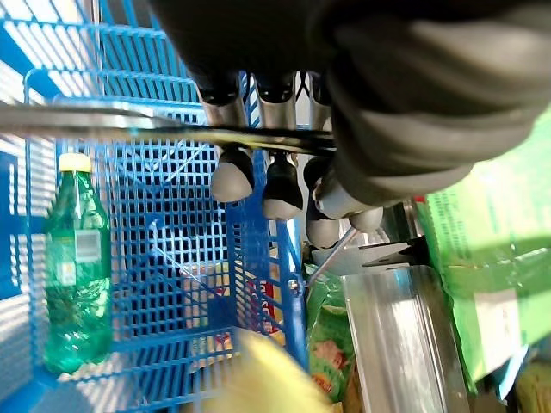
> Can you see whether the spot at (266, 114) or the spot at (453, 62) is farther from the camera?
The spot at (266, 114).
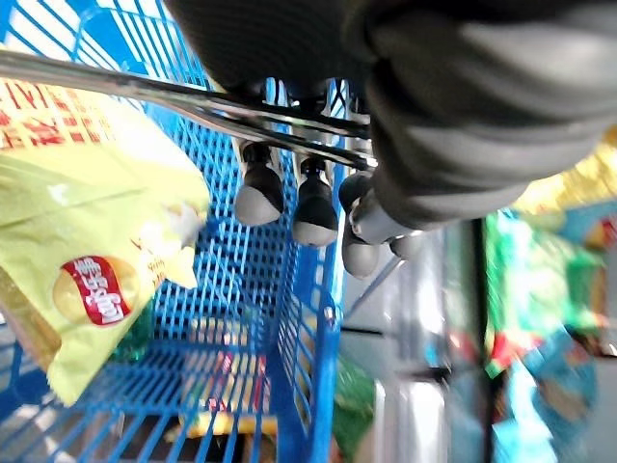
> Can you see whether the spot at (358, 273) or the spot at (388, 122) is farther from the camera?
The spot at (358, 273).
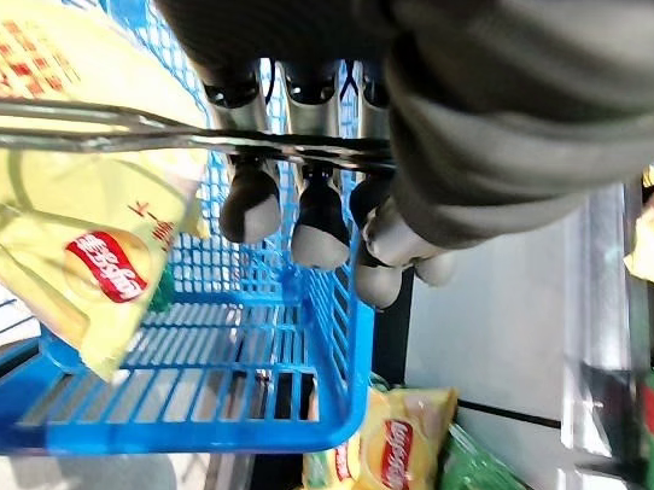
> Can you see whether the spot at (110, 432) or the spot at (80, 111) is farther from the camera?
The spot at (110, 432).
